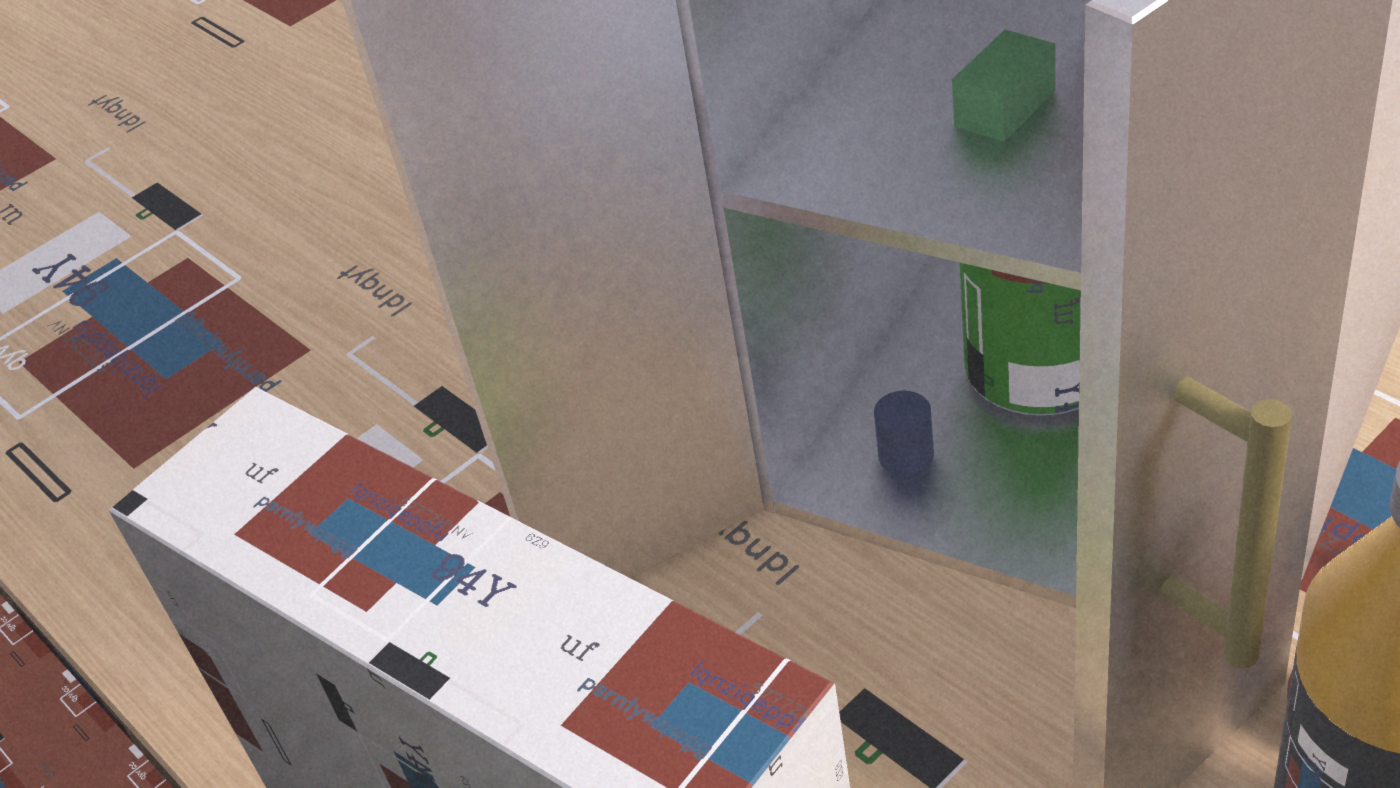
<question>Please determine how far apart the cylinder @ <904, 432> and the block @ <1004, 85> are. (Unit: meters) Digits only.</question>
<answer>0.182</answer>
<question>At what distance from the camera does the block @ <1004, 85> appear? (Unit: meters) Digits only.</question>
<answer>0.656</answer>
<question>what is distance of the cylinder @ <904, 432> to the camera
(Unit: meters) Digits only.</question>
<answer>0.775</answer>
